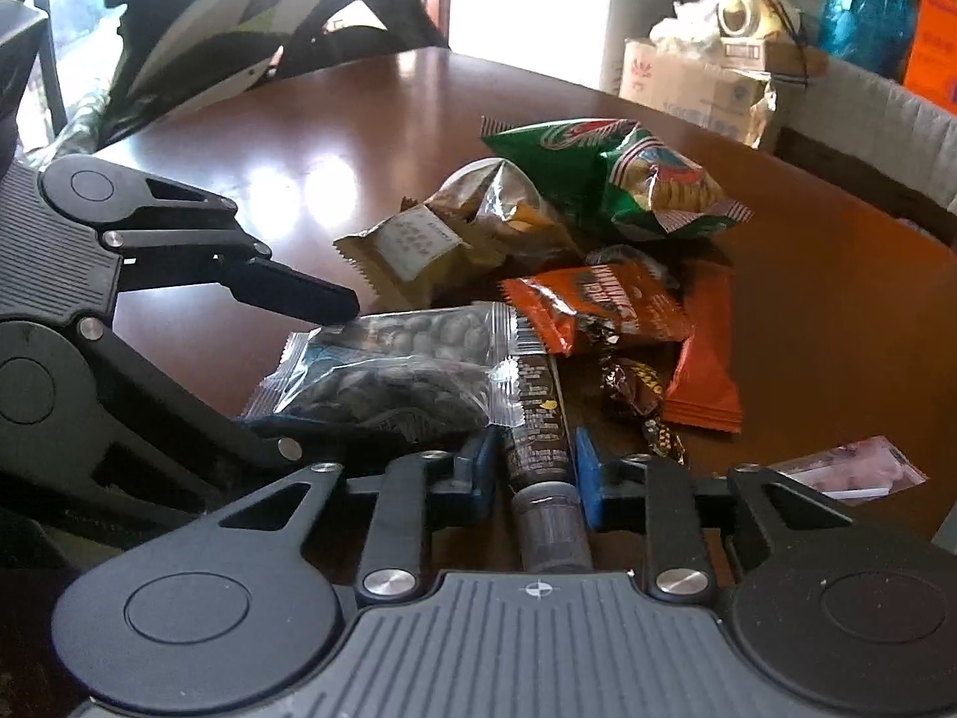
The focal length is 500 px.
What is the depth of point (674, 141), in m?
0.43
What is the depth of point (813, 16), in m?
1.38
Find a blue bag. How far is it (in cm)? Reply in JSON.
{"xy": [868, 10], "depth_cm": 112.1}
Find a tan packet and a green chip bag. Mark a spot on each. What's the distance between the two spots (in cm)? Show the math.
Tan packet: pixel (422, 253), depth ≈ 21.4 cm
Green chip bag: pixel (610, 175), depth ≈ 23.8 cm
Gap across the image ≈ 9.7 cm
Depth gap = 23.8 - 21.4 = 2.4 cm
Total distance = √(gap across the image² + depth gap²) = √(9.7² + 2.4²) = 10.0 cm
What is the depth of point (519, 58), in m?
1.87
